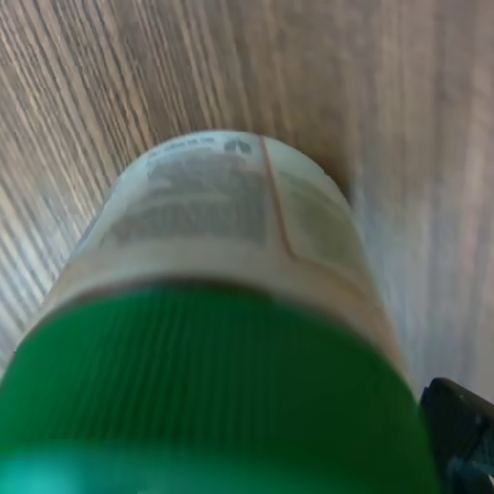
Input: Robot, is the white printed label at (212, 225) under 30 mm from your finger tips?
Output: nope
